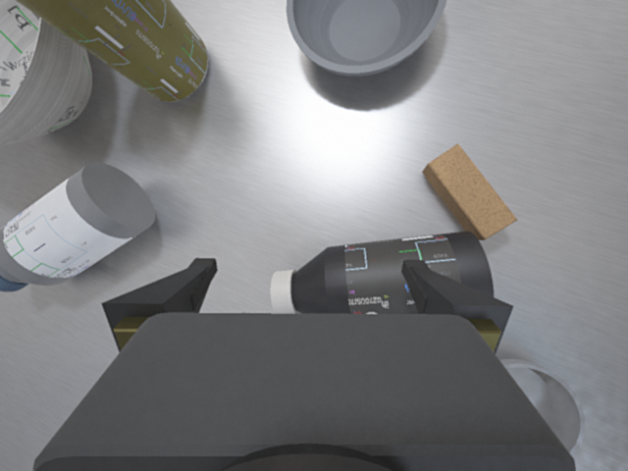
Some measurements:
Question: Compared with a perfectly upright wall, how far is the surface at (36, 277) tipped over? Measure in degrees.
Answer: About 31 deg

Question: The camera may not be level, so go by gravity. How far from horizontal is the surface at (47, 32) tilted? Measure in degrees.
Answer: About 79 deg

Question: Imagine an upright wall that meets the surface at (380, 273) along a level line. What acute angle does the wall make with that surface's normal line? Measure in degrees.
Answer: About 20 deg

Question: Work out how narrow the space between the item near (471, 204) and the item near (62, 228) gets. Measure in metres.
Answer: About 0.22 meters

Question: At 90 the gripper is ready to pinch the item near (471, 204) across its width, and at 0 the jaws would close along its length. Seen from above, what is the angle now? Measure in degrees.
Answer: About 56 deg

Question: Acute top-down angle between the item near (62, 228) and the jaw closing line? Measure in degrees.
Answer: About 30 deg

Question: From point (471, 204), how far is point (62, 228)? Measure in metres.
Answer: About 0.28 meters

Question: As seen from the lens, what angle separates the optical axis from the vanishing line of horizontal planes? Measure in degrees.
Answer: About 79 deg

